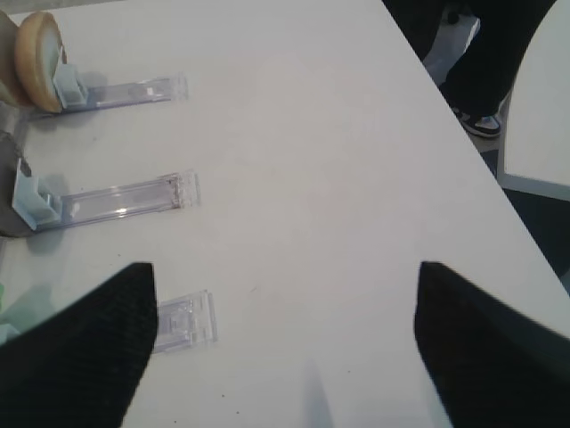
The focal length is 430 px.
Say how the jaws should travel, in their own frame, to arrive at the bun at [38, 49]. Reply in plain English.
194mm to the left, 52mm up and 261mm forward to get there.
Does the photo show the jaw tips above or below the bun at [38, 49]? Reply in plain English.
In the photo, the jaw tips are below the bun at [38, 49].
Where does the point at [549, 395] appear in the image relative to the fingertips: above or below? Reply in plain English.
The point at [549, 395] appears below the fingertips in the image.
